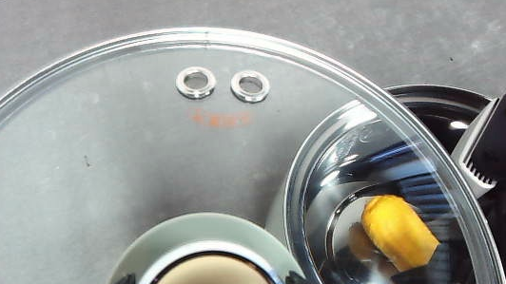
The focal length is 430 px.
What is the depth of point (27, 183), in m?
0.502
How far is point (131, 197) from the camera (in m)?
0.491
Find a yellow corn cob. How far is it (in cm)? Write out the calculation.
Pixel: (392, 224)
Edges: (372, 200), (424, 264)
Size in the image = sqrt((424 - 372)^2 + (264 - 200)^2) = 82 px
Physical size: about 7.1 cm
Distance = focal length * physical size / size in the image = 430 * 7.1 / 82 = 37.2 cm
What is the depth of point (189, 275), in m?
0.110
